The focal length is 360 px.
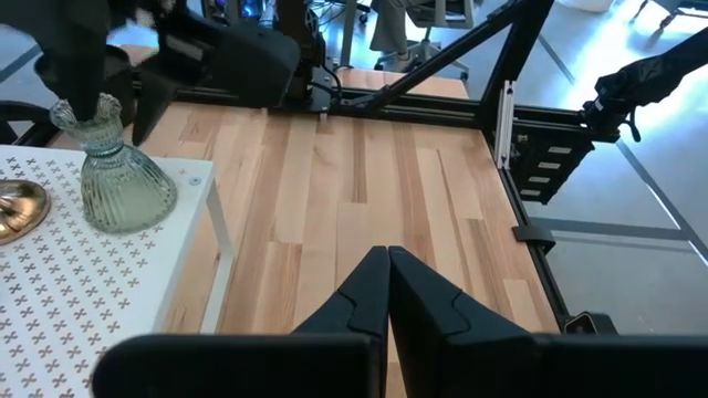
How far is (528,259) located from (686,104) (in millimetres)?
3870

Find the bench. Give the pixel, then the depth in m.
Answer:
(365, 199), 0.569 m

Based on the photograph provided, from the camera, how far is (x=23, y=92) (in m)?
2.207

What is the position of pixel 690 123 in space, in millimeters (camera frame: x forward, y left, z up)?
(2920, -2755, 659)

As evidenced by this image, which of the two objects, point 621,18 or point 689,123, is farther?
point 621,18

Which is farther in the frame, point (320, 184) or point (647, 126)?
point (647, 126)

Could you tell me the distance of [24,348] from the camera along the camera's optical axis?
22.8 centimetres

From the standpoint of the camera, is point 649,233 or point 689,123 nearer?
point 649,233

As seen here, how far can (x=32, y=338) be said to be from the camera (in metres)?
0.232

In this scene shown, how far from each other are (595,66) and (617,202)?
1.792 meters

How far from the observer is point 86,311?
247 mm

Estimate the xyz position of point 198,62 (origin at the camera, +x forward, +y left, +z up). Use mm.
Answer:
(212, 94, 84)

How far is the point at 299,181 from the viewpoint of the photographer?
22.79 inches

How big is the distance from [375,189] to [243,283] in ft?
0.832

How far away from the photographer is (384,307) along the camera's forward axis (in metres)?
0.068

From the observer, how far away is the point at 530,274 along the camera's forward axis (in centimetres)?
50.7

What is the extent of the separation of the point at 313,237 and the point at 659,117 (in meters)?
3.622

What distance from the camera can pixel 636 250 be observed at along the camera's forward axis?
1887 millimetres
